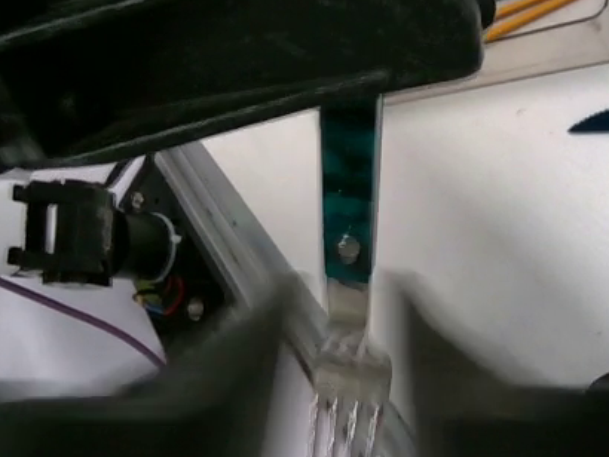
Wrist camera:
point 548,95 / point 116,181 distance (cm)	44
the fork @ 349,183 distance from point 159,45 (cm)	4
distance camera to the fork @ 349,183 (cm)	11
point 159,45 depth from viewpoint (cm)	10
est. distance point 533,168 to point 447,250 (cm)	8
